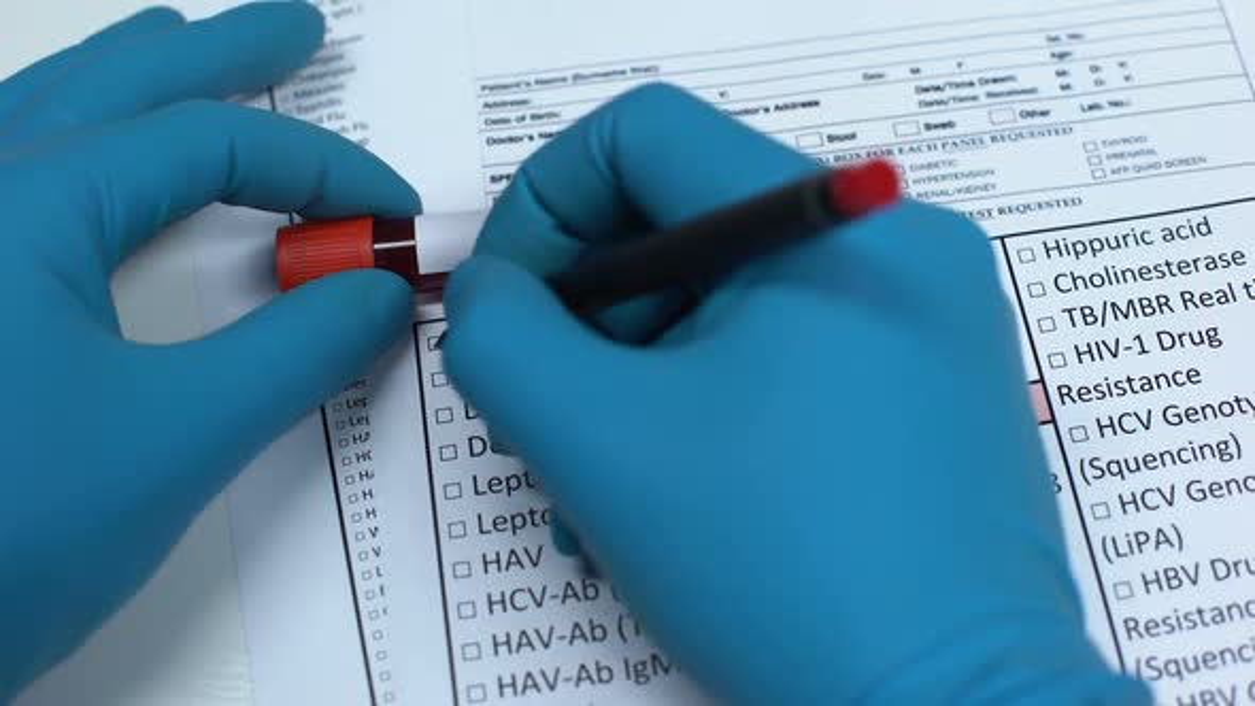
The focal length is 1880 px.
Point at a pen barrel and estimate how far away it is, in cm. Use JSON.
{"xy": [698, 247], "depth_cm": 36.7}
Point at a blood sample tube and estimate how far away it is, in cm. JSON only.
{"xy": [377, 247], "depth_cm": 43.5}
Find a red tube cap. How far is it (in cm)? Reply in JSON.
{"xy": [322, 249], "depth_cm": 43.6}
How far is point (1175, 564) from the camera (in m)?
0.419
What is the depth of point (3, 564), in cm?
38.1
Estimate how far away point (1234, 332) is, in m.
0.442
